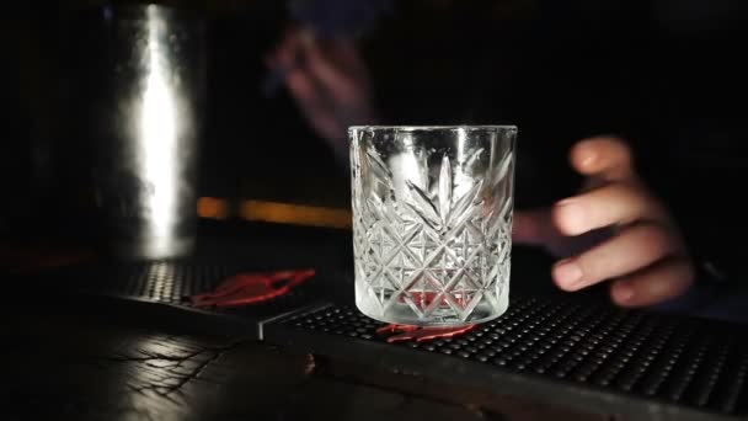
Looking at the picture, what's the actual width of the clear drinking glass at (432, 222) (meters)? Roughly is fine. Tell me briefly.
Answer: About 0.08 meters, judging by the image.
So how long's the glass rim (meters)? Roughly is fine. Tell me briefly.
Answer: It comes to about 0.08 meters.
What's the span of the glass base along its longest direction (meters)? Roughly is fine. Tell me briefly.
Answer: It's about 0.07 meters long.
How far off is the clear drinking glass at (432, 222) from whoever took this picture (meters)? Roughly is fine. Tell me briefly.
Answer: It's about 0.50 meters away.
